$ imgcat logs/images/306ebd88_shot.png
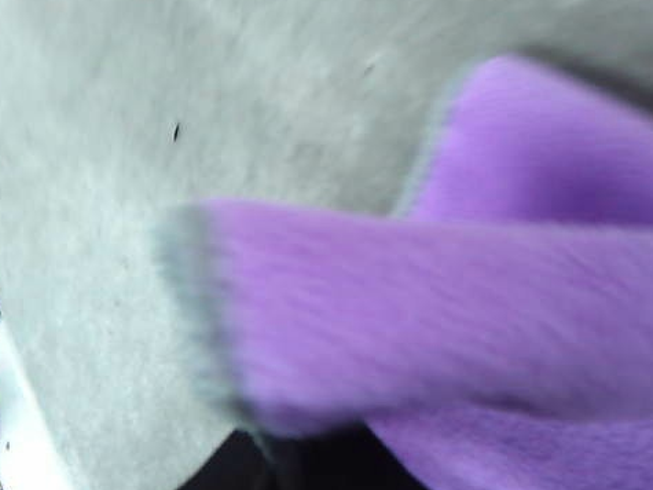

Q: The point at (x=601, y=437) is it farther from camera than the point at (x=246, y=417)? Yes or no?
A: Yes
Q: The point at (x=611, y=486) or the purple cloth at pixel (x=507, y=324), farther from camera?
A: The point at (x=611, y=486) is the farther one.
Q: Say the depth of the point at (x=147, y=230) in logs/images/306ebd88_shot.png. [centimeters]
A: Close to 29.4cm.
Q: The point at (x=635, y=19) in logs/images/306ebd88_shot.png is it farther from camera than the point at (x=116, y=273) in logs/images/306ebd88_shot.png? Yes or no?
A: No
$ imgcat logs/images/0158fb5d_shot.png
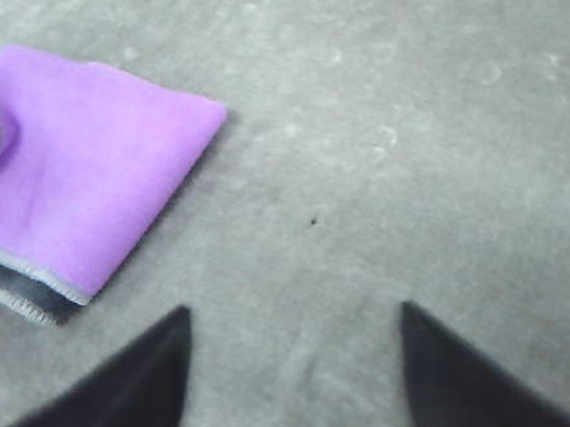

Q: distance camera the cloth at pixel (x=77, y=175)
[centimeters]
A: 31.2cm or so.
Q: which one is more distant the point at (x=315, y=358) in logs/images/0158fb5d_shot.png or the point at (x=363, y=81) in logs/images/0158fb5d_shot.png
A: The point at (x=363, y=81) in logs/images/0158fb5d_shot.png lies farther out.
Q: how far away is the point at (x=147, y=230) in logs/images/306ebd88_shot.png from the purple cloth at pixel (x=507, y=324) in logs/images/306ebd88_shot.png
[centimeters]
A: Roughly 21.8cm.
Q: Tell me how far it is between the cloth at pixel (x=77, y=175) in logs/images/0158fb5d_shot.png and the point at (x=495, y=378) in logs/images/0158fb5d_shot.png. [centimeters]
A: Roughly 26.4cm.
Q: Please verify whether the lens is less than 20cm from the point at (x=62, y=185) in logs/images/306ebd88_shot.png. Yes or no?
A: No
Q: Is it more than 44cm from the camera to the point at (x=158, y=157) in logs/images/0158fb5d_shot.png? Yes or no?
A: No
